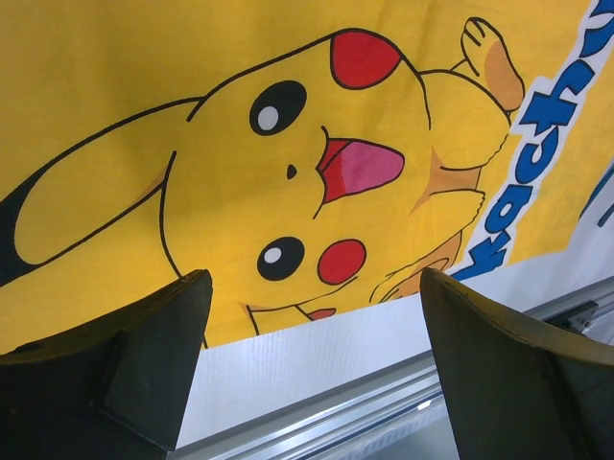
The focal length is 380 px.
Question: i need the depth for the spot at (60, 187)
I need it in inches. Digits only.
Answer: 5.6

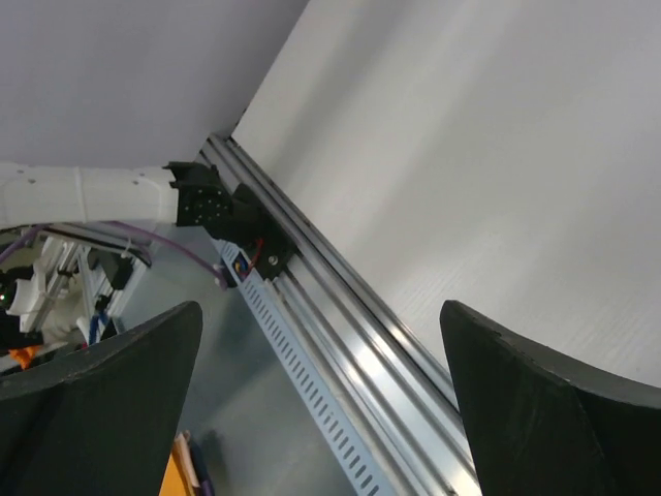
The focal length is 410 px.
Question: i need the depth for the spot at (633, 253)
I need it in inches. Digits only.
Answer: 11.5

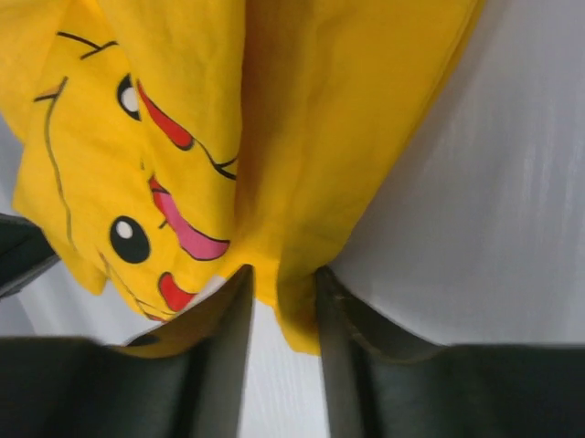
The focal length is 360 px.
Question: i need the depth for the spot at (426, 299)
I need it in inches. Digits only.
Answer: 4.6

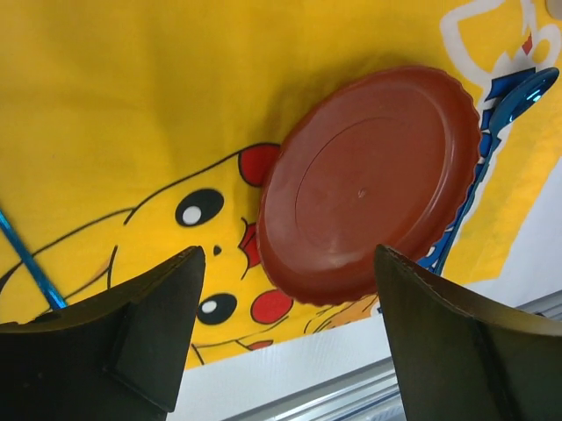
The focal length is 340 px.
Question: i need the depth for the spot at (302, 257)
I need it in inches. Digits only.
Answer: 9.6

